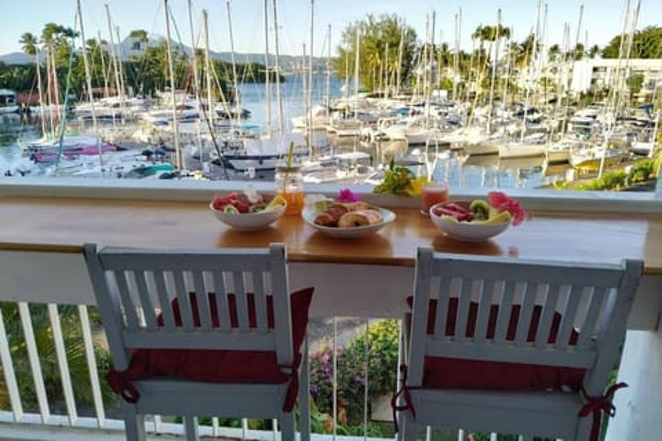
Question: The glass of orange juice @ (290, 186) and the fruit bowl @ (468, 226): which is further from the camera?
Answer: glass of orange juice

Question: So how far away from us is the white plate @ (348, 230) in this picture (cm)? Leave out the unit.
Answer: 166.6

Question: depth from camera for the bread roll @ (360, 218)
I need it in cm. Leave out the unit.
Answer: 169.6

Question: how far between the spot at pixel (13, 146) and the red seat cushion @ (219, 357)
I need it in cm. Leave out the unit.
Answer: 122.7

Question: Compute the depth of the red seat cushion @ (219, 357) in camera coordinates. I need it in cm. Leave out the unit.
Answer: 148.2

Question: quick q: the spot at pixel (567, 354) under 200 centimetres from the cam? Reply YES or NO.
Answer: YES

